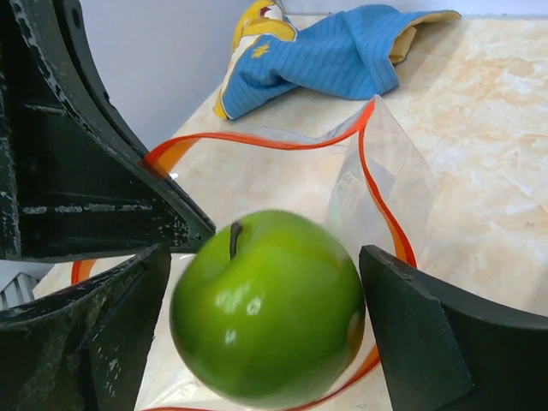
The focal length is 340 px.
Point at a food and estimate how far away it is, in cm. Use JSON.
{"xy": [269, 303], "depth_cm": 11.1}
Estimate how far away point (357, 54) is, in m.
0.435
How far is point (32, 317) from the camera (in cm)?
7.5
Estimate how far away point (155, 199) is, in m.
0.148
